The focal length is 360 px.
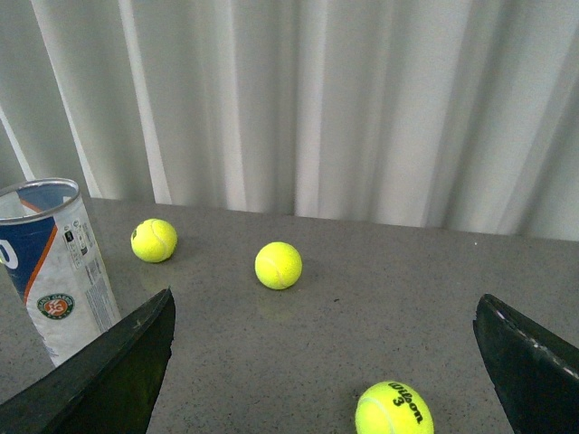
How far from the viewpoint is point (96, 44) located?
599 millimetres

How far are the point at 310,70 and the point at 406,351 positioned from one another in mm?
434

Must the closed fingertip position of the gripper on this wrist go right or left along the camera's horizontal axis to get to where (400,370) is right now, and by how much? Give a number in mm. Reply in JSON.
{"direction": "right", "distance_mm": 118}

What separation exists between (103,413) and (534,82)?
2.185 ft

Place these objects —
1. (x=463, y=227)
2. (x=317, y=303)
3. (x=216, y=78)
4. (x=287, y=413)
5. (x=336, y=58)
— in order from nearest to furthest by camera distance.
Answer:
1. (x=287, y=413)
2. (x=317, y=303)
3. (x=336, y=58)
4. (x=216, y=78)
5. (x=463, y=227)

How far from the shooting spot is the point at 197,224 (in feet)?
2.208

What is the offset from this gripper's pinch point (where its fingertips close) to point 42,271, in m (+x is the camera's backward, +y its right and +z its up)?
(-0.195, -0.212, -0.019)

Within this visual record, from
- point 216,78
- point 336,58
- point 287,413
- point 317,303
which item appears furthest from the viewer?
point 216,78

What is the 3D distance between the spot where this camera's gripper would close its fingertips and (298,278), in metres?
0.449

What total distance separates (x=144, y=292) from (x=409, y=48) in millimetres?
534

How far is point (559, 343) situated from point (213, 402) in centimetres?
36.2

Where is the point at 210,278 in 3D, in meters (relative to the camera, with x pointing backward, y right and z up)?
(-0.542, -0.119, -0.085)

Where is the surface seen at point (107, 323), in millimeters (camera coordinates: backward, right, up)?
(-348, -178, -99)

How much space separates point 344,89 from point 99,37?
1.361 ft

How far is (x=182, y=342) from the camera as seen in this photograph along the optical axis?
43.7cm

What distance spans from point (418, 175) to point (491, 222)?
174 millimetres

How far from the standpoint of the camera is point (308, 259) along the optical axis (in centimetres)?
59.0

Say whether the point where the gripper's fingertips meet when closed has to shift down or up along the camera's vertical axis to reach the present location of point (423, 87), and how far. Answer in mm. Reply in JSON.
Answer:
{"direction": "up", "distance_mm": 233}

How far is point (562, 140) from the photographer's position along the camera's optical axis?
60.3 centimetres

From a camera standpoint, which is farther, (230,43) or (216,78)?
(216,78)

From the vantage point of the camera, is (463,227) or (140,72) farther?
(463,227)

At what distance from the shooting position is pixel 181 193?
737 millimetres

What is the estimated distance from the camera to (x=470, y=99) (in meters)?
0.584

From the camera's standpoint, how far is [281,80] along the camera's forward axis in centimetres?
60.7

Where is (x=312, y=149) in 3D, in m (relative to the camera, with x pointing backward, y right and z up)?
(-0.642, 0.040, 0.128)

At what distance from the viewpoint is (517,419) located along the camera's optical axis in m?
0.084

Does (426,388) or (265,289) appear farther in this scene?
(265,289)
